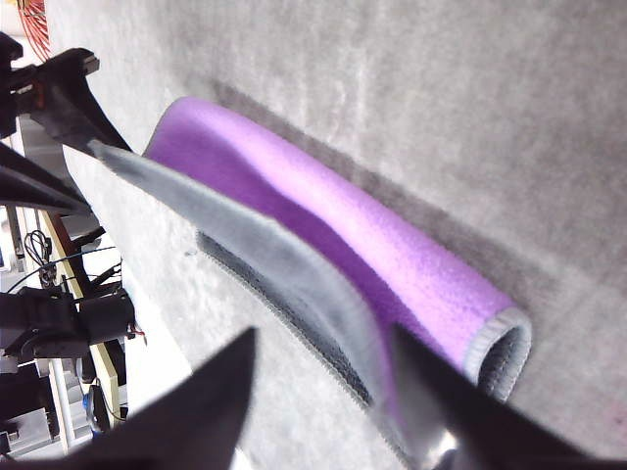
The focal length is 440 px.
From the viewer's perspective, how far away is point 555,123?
0.130 metres

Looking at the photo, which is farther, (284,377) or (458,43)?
(284,377)

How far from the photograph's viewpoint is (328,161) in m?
0.217

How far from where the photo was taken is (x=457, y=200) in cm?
16.2

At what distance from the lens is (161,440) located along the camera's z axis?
7.1 centimetres

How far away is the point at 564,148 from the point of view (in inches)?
5.10

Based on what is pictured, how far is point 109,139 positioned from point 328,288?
18.6 cm

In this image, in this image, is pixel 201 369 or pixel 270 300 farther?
pixel 270 300

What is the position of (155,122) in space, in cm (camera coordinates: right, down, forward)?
(-15.2, -10.1, 40.6)

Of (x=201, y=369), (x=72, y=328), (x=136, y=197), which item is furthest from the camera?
(x=72, y=328)

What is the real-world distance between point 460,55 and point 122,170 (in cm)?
19.5

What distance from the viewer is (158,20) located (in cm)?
35.8

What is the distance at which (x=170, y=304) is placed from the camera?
1.546 ft

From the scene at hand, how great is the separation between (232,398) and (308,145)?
15.6 cm

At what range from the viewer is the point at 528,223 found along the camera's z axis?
0.467ft

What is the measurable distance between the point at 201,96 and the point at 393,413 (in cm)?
25.2

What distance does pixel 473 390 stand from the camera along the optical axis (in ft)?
0.288

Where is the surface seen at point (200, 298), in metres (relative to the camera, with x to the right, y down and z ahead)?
(-0.109, 0.058, 0.398)

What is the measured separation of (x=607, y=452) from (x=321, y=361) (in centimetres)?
13.2

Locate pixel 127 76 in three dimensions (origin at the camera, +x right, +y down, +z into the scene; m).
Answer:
(-0.195, -0.158, 0.447)

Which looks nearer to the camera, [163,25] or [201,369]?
[201,369]

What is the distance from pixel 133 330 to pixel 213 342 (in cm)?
28.1

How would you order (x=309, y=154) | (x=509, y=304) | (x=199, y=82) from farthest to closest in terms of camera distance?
(x=199, y=82), (x=309, y=154), (x=509, y=304)
